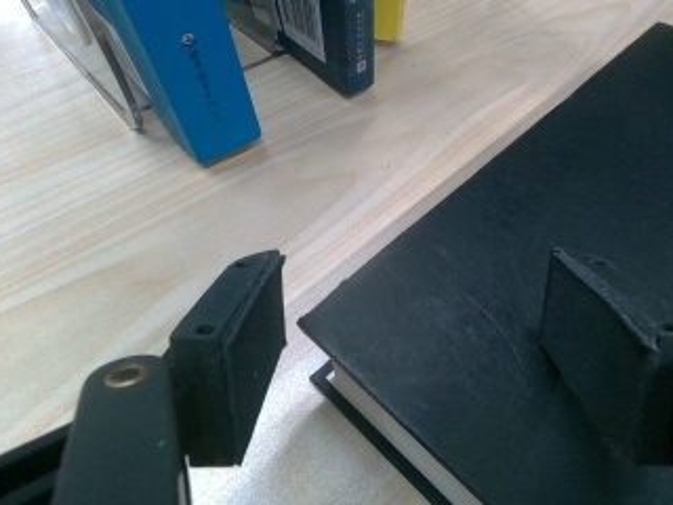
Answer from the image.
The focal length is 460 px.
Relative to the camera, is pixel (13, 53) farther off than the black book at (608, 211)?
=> Yes.
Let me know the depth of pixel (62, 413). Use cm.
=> 13.5 cm.
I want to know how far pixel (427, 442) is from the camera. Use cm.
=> 9.2 cm.
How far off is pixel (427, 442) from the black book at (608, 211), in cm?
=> 8.8 cm.
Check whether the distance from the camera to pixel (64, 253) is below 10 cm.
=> No.
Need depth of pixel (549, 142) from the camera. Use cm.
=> 14.6 cm.
